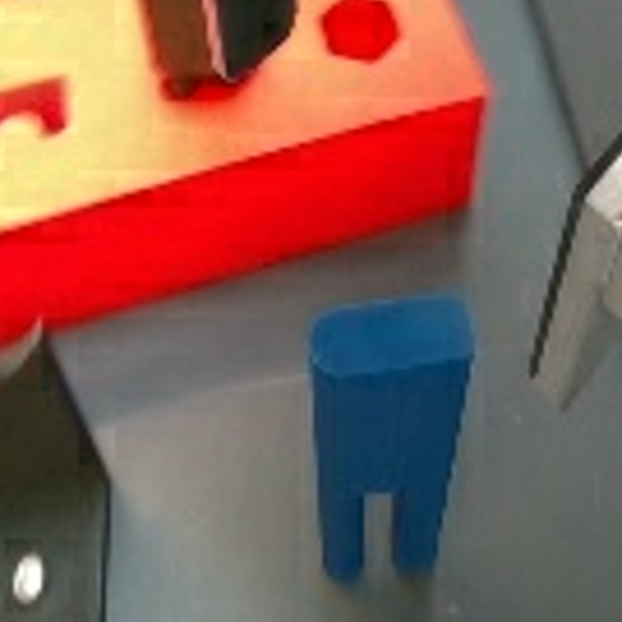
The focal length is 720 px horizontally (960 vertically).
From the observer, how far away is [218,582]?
0.251m

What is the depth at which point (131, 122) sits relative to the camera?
28.2cm

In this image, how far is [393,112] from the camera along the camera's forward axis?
0.279 m

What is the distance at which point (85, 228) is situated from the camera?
27.1cm

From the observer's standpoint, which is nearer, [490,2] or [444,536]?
[444,536]

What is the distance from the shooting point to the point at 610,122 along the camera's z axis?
0.314 m

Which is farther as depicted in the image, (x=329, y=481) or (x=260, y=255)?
(x=260, y=255)

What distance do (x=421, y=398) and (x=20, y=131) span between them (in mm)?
186

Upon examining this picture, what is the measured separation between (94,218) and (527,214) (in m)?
0.184

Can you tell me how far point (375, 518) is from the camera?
25.9cm

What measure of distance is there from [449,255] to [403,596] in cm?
11.6

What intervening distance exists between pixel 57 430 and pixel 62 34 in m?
0.138

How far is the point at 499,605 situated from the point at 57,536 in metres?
0.154

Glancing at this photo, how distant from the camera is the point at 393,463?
0.197 meters

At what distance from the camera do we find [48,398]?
22.4cm

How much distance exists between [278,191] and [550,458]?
0.427 feet

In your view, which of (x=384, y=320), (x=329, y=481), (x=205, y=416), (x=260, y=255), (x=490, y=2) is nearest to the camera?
(x=384, y=320)

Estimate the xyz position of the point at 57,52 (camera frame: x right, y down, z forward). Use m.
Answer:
(-0.103, -0.079, 0.302)

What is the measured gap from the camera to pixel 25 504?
259 mm

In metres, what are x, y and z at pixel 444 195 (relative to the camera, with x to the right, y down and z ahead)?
(0.059, -0.038, 0.313)

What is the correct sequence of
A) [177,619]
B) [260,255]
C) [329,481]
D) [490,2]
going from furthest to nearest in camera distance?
[490,2], [260,255], [177,619], [329,481]

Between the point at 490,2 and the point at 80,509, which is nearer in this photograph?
the point at 80,509

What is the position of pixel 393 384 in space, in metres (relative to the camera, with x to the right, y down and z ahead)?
(0.020, 0.013, 0.173)
